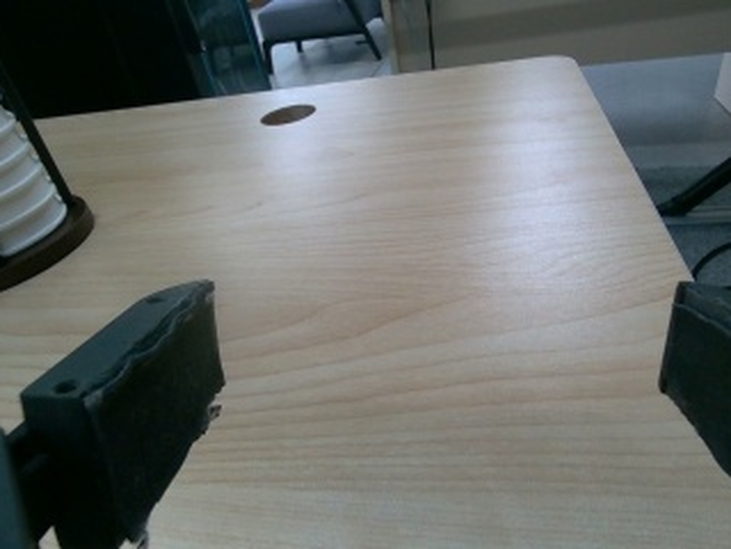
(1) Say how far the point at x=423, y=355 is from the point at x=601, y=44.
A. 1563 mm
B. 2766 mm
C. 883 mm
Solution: A
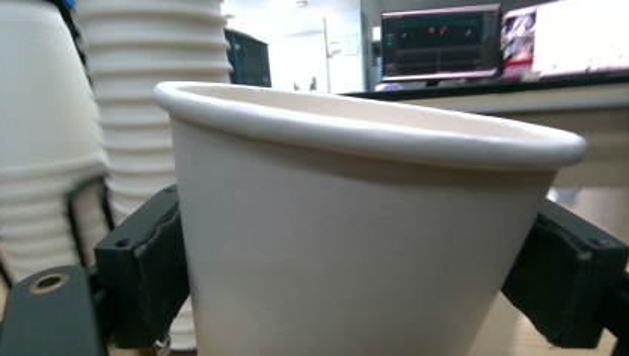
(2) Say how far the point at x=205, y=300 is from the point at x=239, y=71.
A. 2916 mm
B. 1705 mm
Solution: B
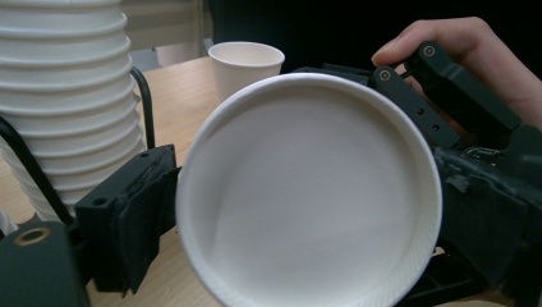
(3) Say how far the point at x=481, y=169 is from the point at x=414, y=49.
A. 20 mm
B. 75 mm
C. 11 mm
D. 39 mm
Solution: B
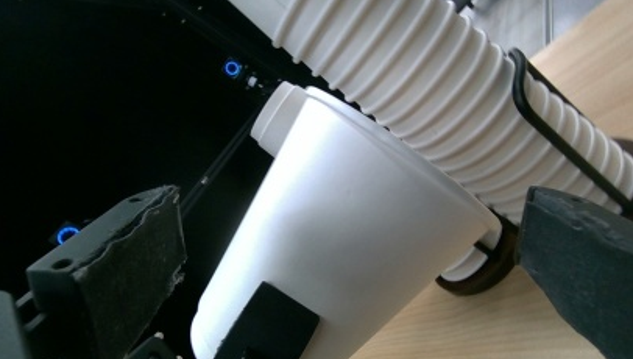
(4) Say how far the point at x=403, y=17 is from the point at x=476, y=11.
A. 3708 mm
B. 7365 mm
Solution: A
